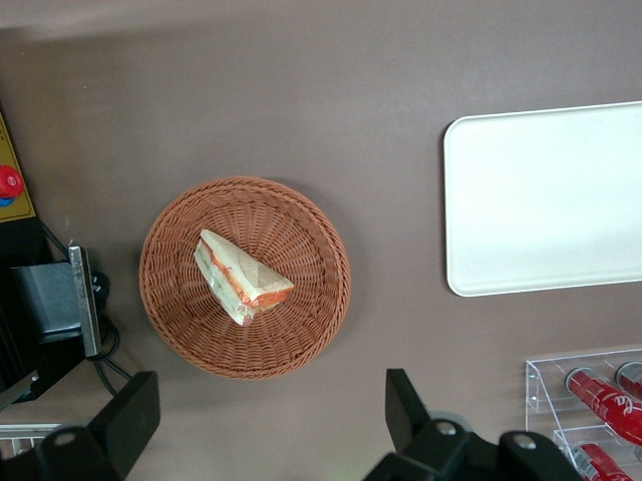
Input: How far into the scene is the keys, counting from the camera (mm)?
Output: I can't spot any keys.
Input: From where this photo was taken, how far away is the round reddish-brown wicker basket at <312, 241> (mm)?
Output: around 568 mm
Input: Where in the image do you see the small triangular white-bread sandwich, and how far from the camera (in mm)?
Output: <241, 277>, 482 mm
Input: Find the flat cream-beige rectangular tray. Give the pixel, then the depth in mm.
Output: <546, 200>, 575 mm
